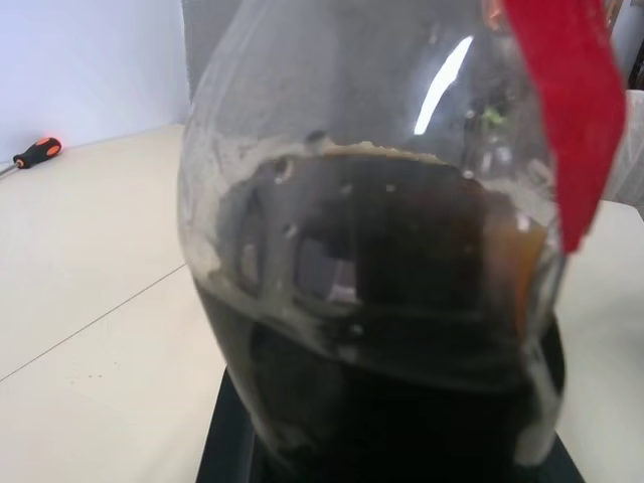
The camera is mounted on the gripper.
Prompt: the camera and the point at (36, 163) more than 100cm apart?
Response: no

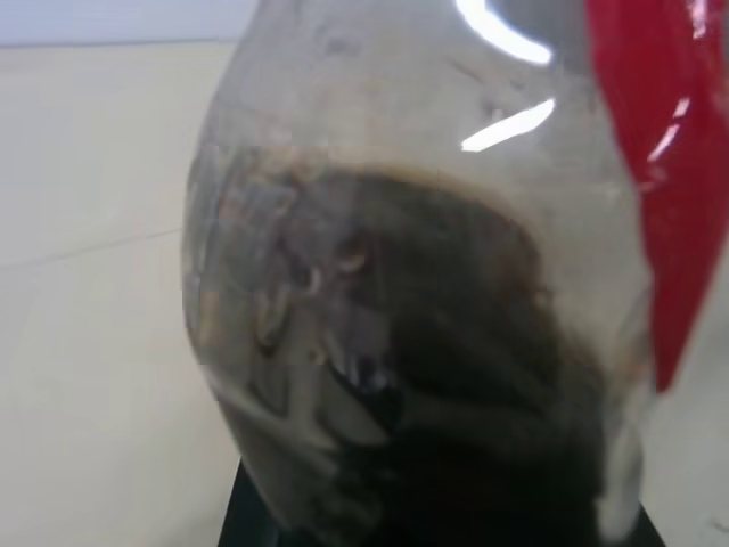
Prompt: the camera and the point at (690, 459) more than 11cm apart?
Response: yes

